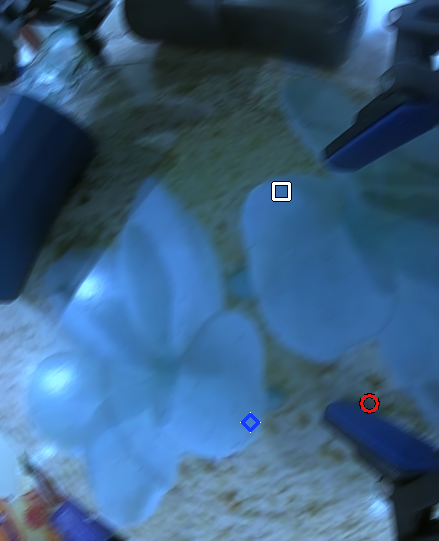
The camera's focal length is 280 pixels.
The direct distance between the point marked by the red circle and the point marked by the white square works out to 10.7 cm.
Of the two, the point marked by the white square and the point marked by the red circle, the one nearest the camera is the point marked by the red circle.
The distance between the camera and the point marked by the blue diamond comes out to 10.6 cm.
